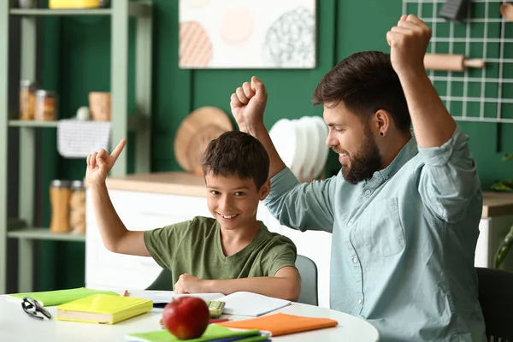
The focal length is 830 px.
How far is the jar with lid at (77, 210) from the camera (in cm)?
384.0
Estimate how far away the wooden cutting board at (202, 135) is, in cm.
382.6
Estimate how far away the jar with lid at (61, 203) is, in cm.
387.8
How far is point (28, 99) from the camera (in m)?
3.922
